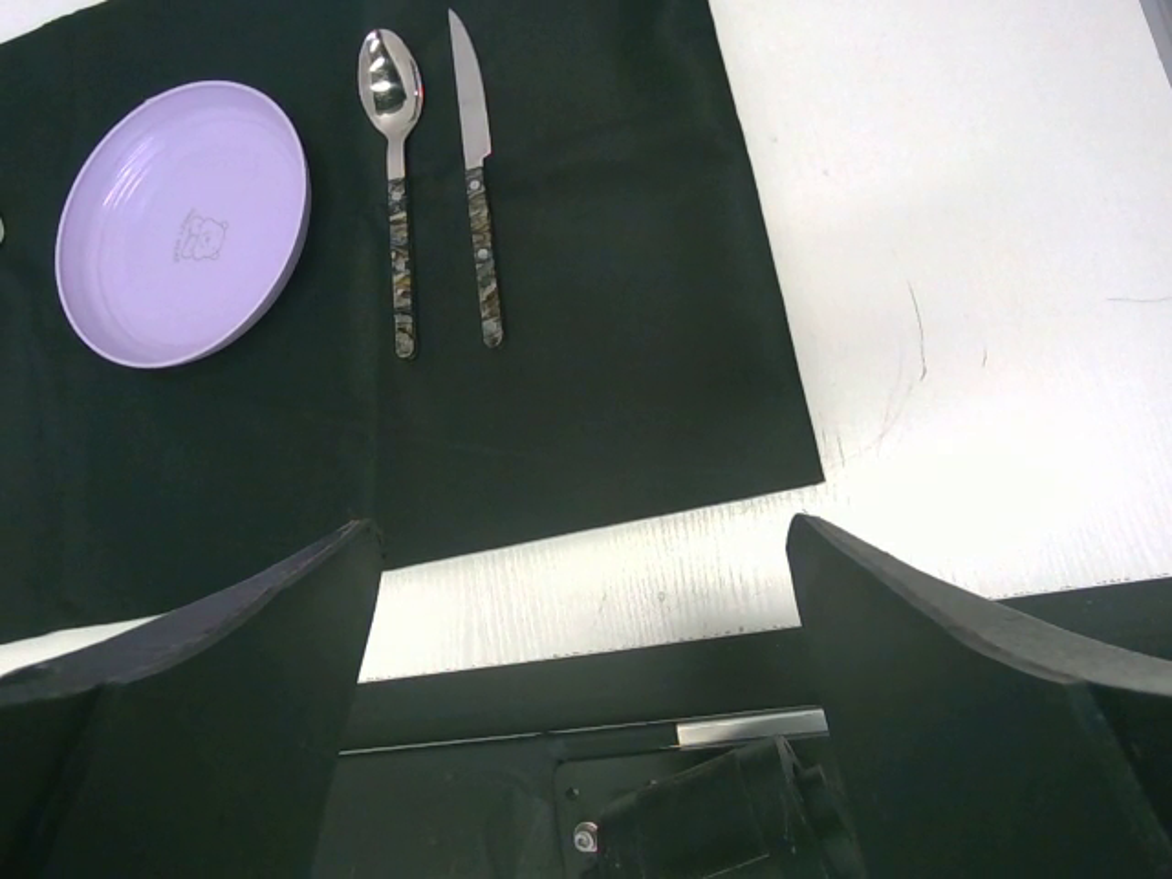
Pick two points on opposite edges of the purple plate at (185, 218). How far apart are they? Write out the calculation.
Physical span ~ 19.8 cm
Opposite edges: (115, 362), (252, 88)
Span in pixels = sqrt((252 - 115)**2 + (362 - 88)**2) = 306 px
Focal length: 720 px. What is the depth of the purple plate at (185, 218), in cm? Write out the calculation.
Depth = focal length * physical span / span in pixels = 720 * 19.8 / 306 = 46.6 cm
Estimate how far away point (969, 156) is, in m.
0.358
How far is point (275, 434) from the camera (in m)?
0.436
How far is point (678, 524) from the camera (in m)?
0.365
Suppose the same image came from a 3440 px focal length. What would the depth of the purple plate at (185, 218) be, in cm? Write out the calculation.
Depth = focal length * physical span / span in pixels = 3440 * 19.8 / 306 = 222.6 cm
